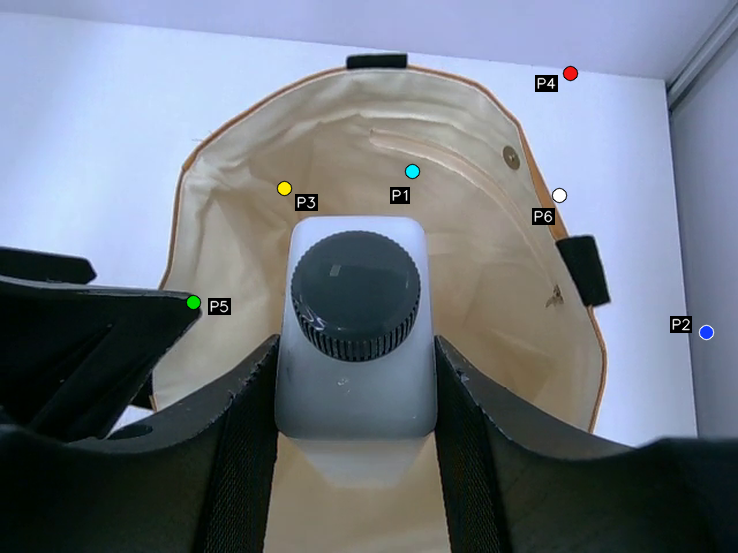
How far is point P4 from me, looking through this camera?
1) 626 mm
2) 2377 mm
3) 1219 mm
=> 1) 626 mm
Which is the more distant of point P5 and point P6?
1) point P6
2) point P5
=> 1) point P6
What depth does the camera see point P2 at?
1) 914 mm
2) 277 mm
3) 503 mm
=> 3) 503 mm
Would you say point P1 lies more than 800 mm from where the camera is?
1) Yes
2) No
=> 2) No
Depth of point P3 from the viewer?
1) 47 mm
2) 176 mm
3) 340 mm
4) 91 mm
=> 3) 340 mm
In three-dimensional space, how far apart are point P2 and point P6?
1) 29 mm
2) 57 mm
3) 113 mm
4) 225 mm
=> 4) 225 mm
